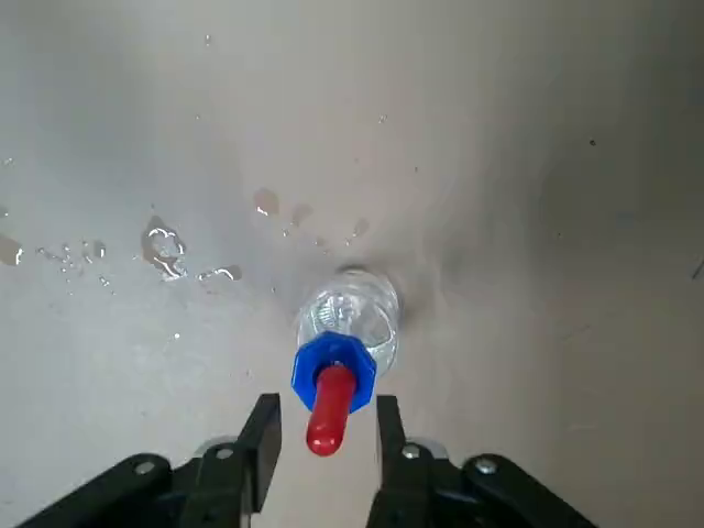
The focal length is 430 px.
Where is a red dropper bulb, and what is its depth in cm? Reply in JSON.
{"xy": [336, 384], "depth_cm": 16.3}
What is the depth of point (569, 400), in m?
0.276
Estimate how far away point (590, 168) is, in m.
0.250
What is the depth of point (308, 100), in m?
0.260
